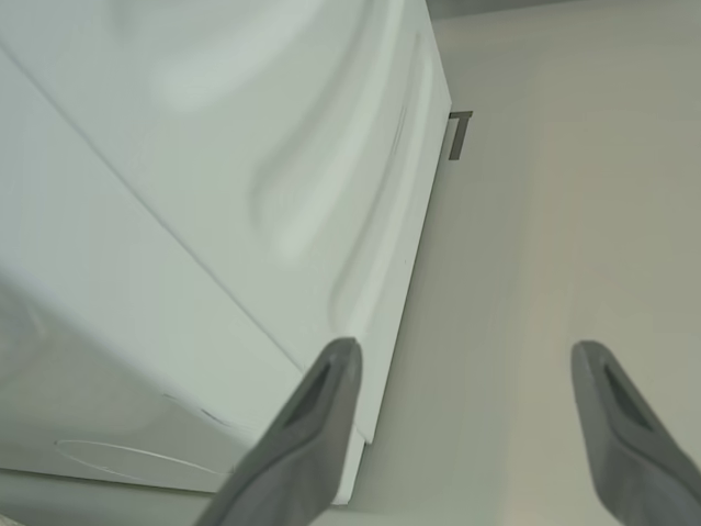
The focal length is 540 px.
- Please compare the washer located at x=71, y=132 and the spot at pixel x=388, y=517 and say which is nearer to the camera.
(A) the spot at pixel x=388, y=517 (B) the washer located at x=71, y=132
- (B) the washer located at x=71, y=132
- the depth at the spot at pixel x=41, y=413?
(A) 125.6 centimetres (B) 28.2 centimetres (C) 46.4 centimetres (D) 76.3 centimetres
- (B) 28.2 centimetres
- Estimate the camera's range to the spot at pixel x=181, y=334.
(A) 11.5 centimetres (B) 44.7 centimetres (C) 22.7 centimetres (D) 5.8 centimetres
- (C) 22.7 centimetres
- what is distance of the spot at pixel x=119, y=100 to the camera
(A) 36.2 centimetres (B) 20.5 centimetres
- (B) 20.5 centimetres
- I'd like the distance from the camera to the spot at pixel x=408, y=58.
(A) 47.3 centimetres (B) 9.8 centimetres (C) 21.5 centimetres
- (A) 47.3 centimetres
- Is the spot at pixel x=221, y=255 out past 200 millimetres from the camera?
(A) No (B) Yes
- (B) Yes
